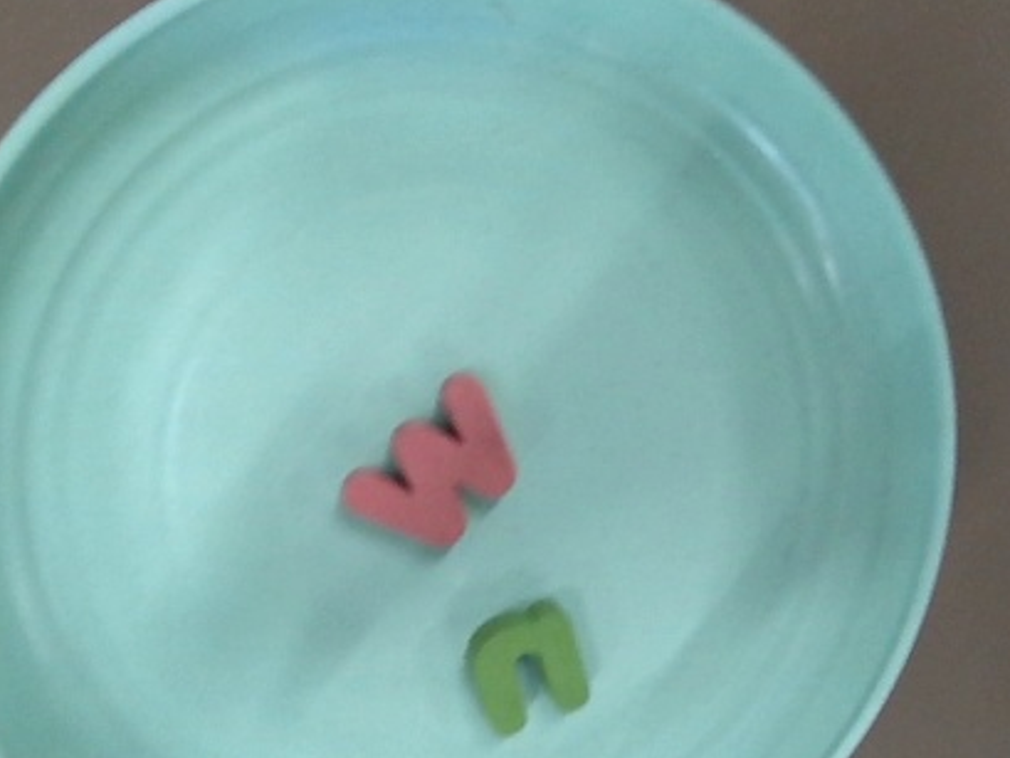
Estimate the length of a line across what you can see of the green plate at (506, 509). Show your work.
Actual span ≈ 19.8 cm
Edges: (3, 144), (848, 757)
Apparent span = sqrt((848 - 3)^2 + (757 - 144)^2) = 1044 px
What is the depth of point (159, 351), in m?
0.179
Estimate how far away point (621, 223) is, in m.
0.192
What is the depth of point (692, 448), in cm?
20.5
